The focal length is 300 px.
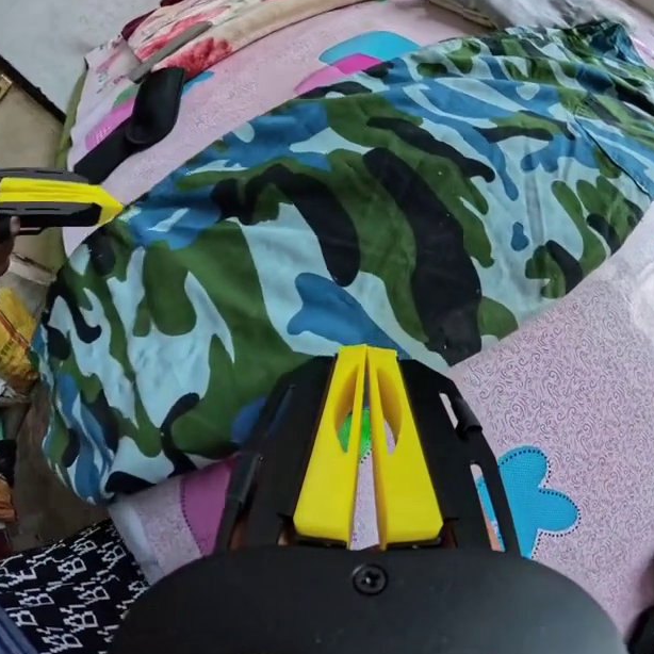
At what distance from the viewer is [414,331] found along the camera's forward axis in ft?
0.778

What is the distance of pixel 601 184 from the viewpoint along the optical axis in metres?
0.193

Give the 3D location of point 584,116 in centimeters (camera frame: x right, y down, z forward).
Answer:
(29.2, -26.1, 22.0)

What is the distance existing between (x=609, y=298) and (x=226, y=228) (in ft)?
1.302

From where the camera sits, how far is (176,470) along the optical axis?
0.792 ft

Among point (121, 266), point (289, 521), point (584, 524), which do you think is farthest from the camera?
point (121, 266)

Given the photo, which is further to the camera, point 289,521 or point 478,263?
point 478,263

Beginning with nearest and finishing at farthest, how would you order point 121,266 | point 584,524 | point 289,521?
point 289,521 < point 584,524 < point 121,266

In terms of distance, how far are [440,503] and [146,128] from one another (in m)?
0.623

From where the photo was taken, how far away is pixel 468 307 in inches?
9.02

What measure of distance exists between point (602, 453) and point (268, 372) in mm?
316

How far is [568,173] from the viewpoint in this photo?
208 mm

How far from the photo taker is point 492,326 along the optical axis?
8.71 inches

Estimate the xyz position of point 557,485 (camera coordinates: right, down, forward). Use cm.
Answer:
(20.1, 13.8, 19.0)

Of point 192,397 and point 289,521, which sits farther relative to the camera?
point 192,397

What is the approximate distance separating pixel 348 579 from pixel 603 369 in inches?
11.79

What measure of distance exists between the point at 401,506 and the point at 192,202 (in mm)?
351

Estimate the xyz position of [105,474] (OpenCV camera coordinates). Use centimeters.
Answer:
(-23.1, 14.3, 23.9)

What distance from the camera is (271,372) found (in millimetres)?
248

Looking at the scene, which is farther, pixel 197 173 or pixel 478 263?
pixel 197 173

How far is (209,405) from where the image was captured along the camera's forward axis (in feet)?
0.810

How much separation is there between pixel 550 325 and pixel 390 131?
248 millimetres

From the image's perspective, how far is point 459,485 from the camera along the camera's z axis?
0.200ft
